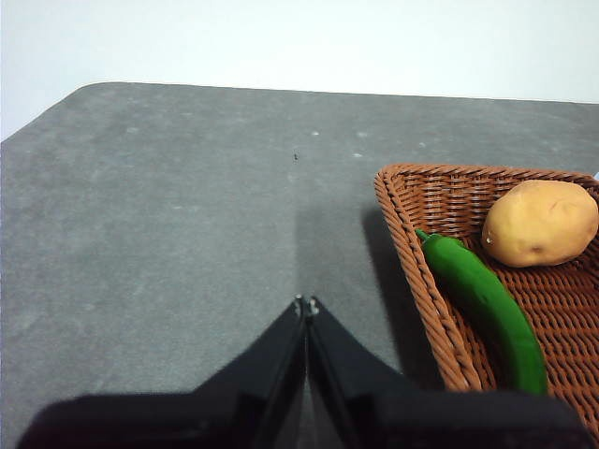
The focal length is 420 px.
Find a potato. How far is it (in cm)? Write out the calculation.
Location: (539, 223)
Endpoints: (540, 181), (540, 265)
Span in pixels = 265 - 181 = 84 px
True span ~ 6.3 cm
Depth = focal length * true span / span in pixels = 420 * 6.3 / 84 = 31.5 cm
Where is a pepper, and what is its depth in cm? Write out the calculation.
Location: (483, 304)
Endpoints: (468, 320), (509, 293)
Span in pixels = sqrt((509 - 468)**2 + (320 - 293)**2) = 49 px
True span ~ 3.0 cm
Depth = focal length * true span / span in pixels = 420 * 3.0 / 49 = 25.7 cm
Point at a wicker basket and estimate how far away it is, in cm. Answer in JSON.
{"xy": [418, 267], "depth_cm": 25.1}
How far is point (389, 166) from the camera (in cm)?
35.0
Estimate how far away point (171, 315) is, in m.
0.283
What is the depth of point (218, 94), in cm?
69.0
